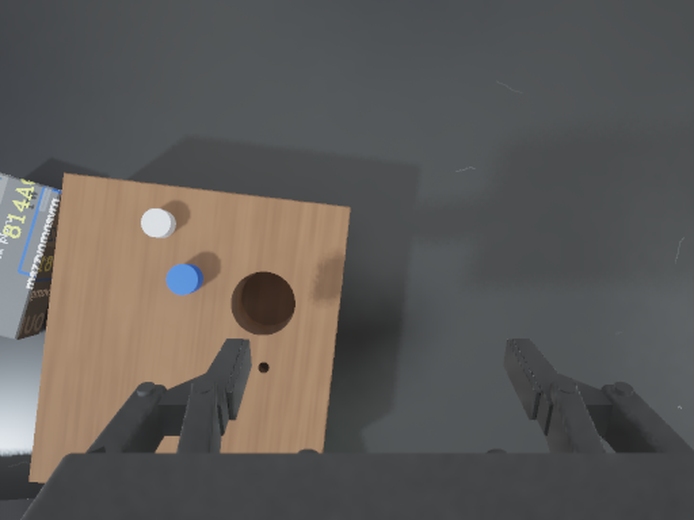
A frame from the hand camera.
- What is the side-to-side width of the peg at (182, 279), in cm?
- approximately 1.2 cm
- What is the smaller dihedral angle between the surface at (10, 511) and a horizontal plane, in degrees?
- approximately 90°
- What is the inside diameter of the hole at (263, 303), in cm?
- approximately 2.6 cm
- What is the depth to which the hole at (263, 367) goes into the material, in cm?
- approximately 0.8 cm
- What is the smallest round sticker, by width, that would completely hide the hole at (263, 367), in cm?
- approximately 0.4 cm
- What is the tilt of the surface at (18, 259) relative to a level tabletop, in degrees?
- approximately 0°
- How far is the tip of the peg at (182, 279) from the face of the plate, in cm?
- approximately 0.9 cm
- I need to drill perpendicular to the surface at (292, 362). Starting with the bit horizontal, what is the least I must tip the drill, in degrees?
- approximately 90°
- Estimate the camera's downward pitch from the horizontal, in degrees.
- approximately 86°
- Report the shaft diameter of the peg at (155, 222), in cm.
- approximately 1.1 cm
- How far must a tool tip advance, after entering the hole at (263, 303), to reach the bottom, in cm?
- approximately 3.0 cm
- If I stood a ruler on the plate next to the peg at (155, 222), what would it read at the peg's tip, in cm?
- approximately 0.7 cm
